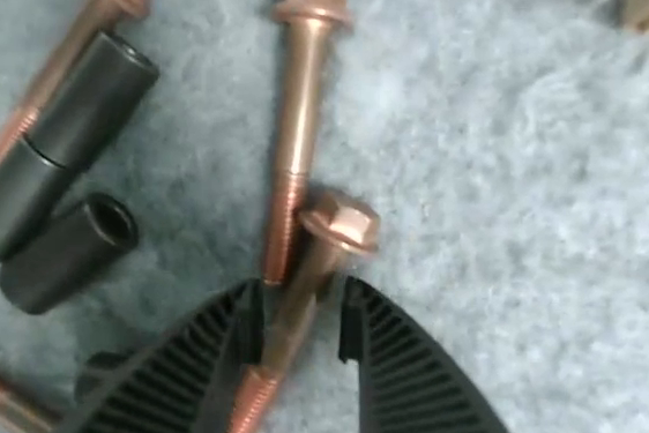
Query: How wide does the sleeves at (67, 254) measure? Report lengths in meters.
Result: 0.018 m
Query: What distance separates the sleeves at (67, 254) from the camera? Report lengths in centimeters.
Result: 12.9 cm
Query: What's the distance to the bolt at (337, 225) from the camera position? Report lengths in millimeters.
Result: 117 mm
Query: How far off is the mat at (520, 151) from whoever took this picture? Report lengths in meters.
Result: 0.118 m
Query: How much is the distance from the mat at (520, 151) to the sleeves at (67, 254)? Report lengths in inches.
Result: 4.3 in
